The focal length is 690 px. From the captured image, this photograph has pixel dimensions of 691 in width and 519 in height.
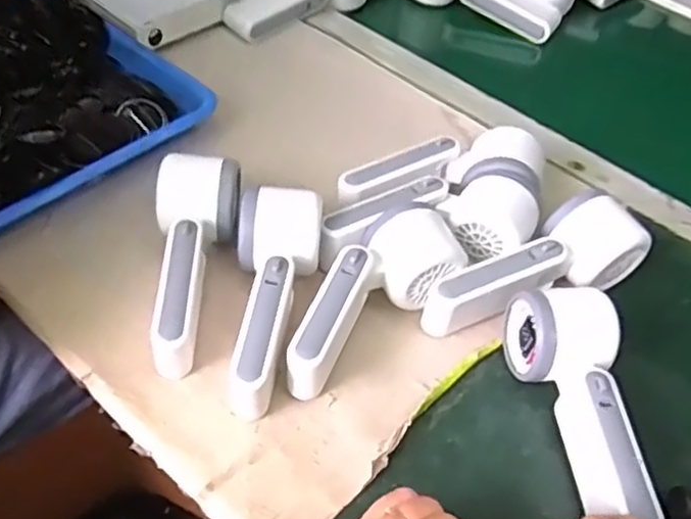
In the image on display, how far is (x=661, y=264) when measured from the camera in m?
0.544

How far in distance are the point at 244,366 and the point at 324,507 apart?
93 millimetres

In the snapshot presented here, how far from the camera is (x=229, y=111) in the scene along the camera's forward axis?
63.4 cm

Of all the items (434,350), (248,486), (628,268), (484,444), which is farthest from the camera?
(628,268)

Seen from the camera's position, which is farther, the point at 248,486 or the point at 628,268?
the point at 628,268

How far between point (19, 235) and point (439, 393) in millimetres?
323

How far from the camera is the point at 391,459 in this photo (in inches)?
16.05

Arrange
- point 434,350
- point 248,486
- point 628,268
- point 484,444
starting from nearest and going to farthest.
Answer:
point 248,486 < point 484,444 < point 434,350 < point 628,268

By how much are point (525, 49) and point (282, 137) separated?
310 millimetres

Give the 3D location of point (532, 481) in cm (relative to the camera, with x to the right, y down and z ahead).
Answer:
(11.0, 13.3, 40.4)

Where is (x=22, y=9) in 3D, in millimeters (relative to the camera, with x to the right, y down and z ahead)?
(-294, -221, 648)

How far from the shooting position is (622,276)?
51.7cm

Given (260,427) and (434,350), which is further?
(434,350)

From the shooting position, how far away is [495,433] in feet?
1.414

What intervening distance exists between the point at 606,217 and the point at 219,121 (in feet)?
1.084

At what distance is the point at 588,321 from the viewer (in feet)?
1.449

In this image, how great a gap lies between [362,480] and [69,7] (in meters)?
0.527

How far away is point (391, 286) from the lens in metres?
0.470

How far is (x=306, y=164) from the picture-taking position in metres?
0.645

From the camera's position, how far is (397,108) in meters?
0.666

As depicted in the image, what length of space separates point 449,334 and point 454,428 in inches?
2.75

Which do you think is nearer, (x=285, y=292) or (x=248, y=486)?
(x=248, y=486)

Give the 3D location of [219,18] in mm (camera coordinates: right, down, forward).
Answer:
(-126, -230, 714)
